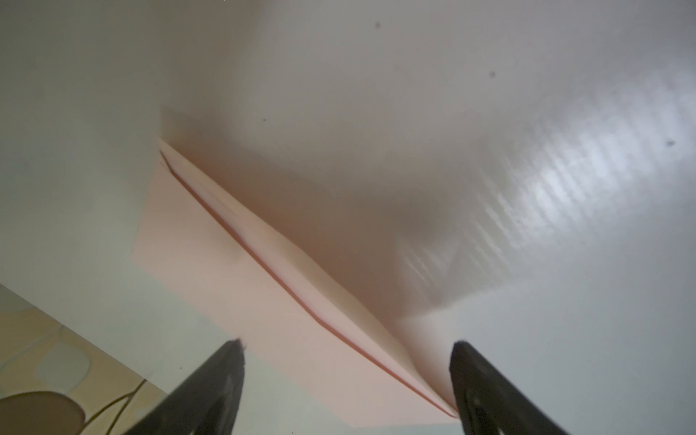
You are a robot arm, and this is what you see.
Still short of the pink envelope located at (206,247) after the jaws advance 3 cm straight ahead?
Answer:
Yes.
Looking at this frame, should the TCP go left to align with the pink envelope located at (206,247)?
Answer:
Yes.
